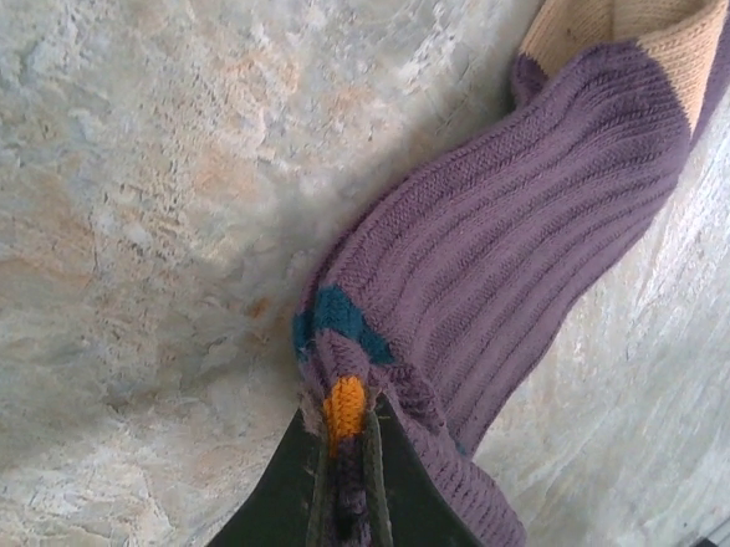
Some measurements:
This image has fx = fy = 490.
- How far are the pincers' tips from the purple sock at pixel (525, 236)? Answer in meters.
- It's 0.077 meters.
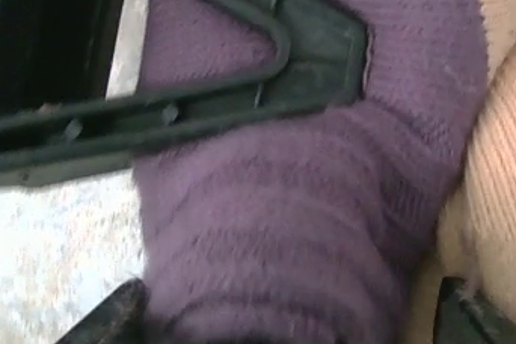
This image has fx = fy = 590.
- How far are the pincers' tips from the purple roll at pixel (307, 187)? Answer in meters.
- It's 0.024 meters.
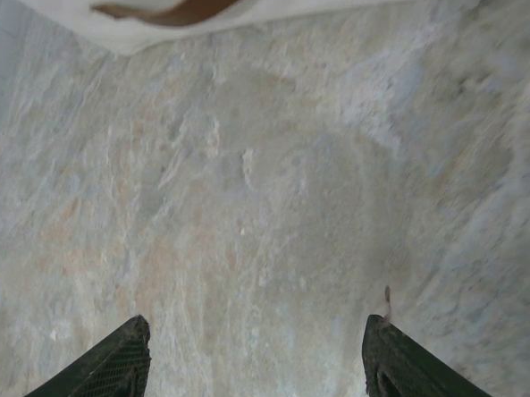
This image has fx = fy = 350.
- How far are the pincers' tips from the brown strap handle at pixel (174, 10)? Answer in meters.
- It's 0.180 meters.
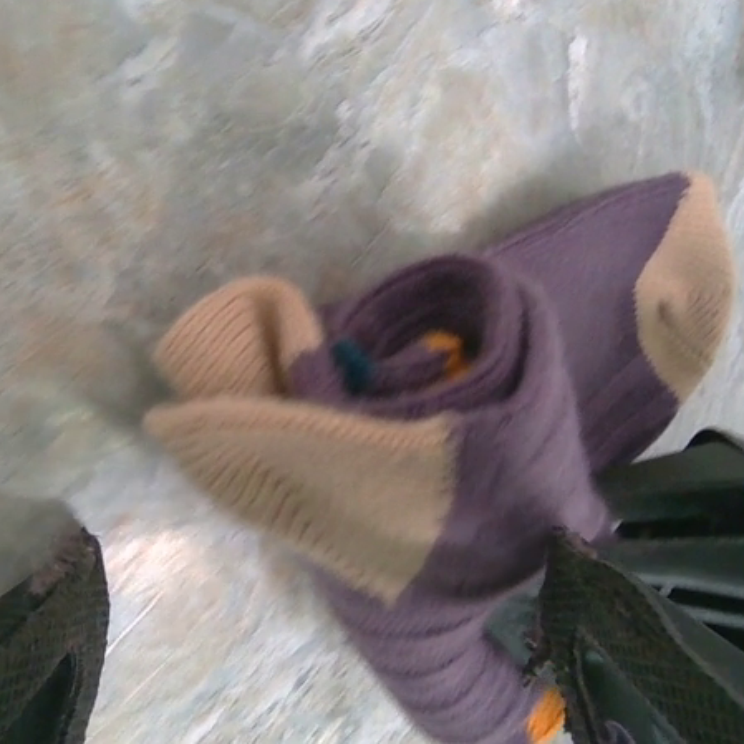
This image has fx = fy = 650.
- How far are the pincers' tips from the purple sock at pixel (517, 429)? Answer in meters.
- It's 0.036 meters.
